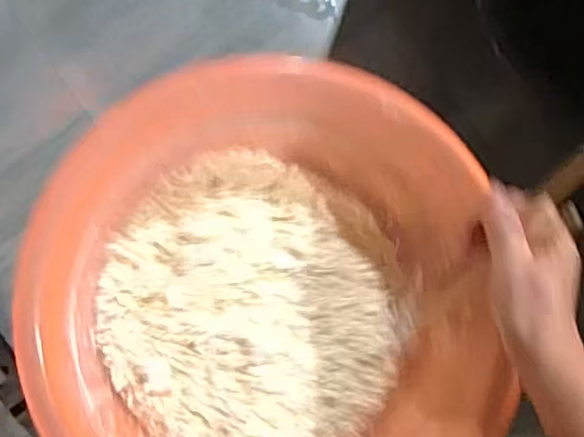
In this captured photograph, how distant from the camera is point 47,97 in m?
1.217

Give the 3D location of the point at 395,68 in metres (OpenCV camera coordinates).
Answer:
(0.196, -0.277, 1.261)

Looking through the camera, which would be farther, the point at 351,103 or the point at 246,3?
the point at 246,3

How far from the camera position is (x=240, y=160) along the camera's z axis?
541mm

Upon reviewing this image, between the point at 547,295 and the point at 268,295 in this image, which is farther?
the point at 268,295

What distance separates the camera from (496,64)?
1.189m

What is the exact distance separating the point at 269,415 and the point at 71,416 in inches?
6.35

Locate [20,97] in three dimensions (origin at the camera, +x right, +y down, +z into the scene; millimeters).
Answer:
(-529, -225, 1213)

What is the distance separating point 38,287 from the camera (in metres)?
0.425

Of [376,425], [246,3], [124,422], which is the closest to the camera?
[124,422]

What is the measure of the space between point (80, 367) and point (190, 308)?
3.93 inches

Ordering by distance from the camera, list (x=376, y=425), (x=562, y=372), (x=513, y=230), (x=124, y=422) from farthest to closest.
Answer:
(x=376, y=425) > (x=124, y=422) > (x=513, y=230) > (x=562, y=372)

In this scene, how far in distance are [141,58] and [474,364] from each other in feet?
3.132

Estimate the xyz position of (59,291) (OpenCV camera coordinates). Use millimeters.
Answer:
(-174, 56, 444)

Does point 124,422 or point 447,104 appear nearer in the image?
point 124,422

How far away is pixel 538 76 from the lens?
3.820ft

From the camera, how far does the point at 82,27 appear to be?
1221 mm

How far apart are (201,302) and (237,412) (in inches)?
3.81

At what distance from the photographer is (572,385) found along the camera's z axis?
1.234 feet

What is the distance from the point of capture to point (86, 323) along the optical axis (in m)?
0.480

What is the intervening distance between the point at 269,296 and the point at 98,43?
0.883 m

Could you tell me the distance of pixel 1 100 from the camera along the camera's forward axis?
3.960ft

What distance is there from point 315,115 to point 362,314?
17.4 centimetres
